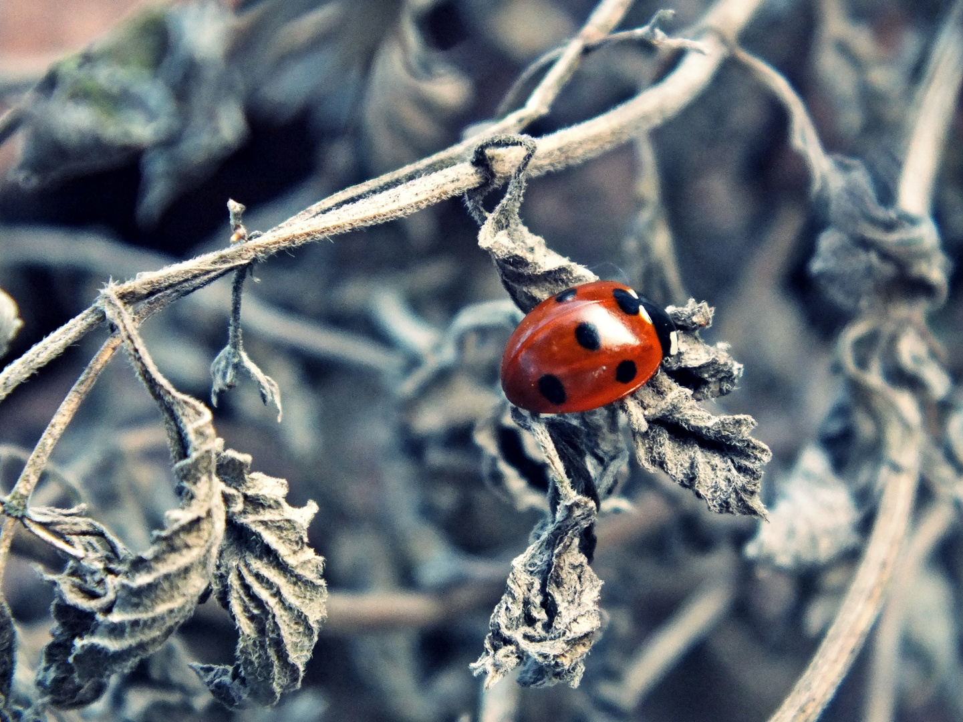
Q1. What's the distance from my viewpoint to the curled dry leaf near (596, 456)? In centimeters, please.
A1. The range from the camera to the curled dry leaf near (596, 456) is 4.7 centimeters.

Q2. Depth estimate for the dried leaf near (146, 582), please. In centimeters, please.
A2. From the lens, the dried leaf near (146, 582) is about 4.0 centimeters away.

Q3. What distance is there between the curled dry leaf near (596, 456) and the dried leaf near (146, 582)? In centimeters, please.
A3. The distance of the curled dry leaf near (596, 456) from the dried leaf near (146, 582) is about 1.9 centimeters.

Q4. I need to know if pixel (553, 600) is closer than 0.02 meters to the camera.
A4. no

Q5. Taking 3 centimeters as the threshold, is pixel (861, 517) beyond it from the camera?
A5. yes

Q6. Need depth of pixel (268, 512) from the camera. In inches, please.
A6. From the viewpoint of this photo, pixel (268, 512) is 1.7 inches away.

